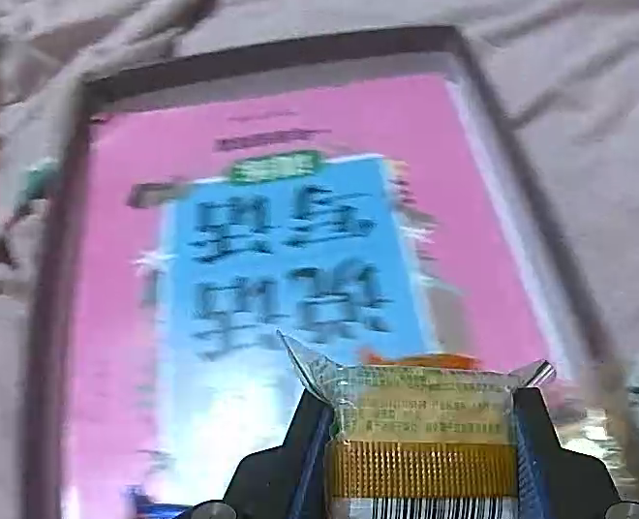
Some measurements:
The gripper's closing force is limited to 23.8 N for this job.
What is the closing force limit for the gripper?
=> 23.8 N
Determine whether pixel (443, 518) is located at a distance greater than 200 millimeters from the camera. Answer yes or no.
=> no
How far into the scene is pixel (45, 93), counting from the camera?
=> 343 millimeters
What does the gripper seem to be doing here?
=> It seems to be moving a small wrapped packet into or out of a shallow box.
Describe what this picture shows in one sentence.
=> A gripper with black jaws holds a small plastic-wrapped packet over a dark-edged tray or box with a pink and blue printed sheet inside, resting on wrinkled pale fabric.
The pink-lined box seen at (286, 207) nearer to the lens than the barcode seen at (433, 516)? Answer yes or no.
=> no
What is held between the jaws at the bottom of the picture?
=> A small clear-wrapped packet
